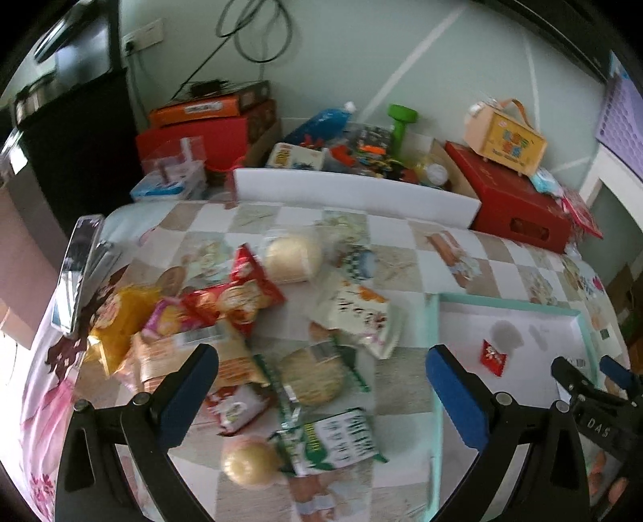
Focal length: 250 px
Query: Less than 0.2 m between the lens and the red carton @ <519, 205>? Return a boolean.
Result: False
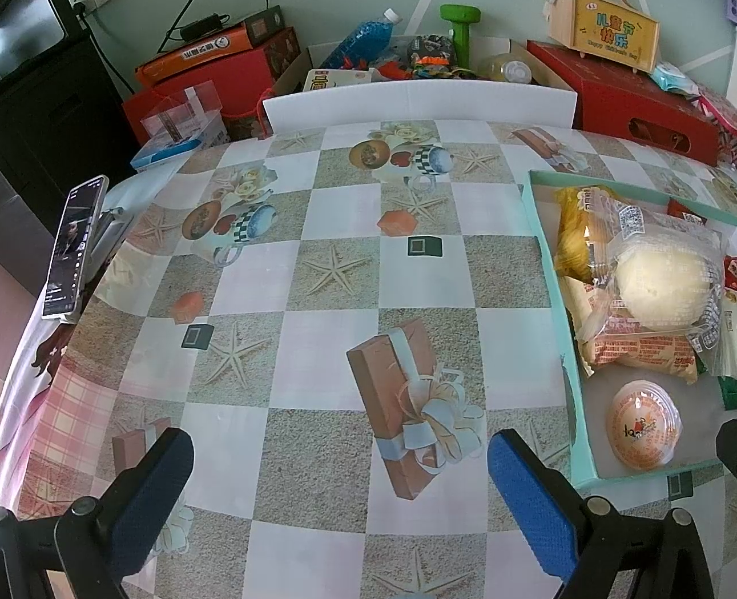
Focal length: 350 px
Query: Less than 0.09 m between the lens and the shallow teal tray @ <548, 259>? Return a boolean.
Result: False
